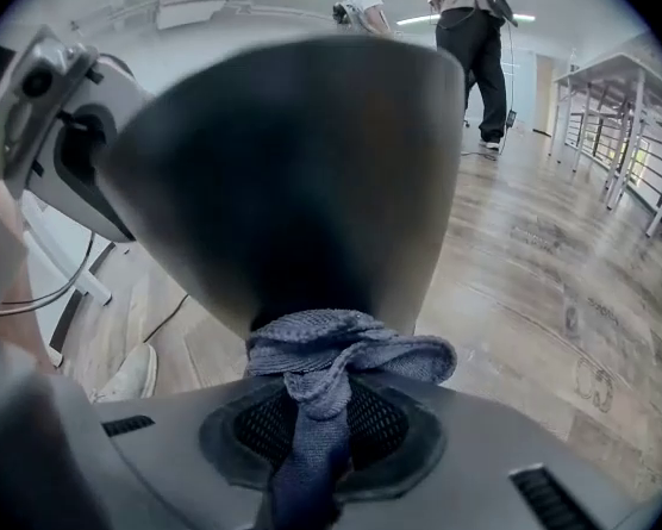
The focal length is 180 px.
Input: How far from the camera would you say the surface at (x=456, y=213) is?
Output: It's about 39.8 centimeters away.
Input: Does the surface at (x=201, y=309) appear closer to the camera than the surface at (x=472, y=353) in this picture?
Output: Nope
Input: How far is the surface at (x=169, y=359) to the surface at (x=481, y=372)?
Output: approx 50.4 centimeters
